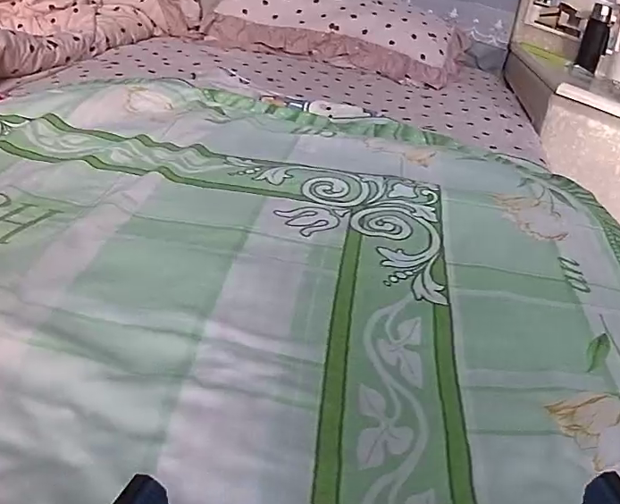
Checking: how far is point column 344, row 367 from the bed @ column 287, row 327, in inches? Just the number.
2.2
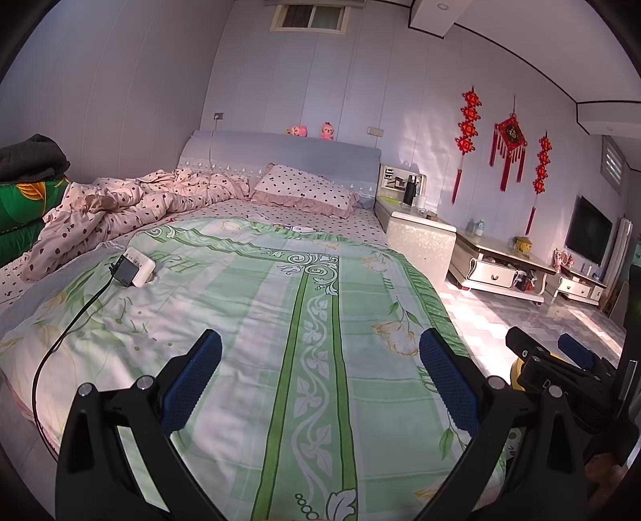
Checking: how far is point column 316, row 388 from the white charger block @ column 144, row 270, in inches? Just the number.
19.3
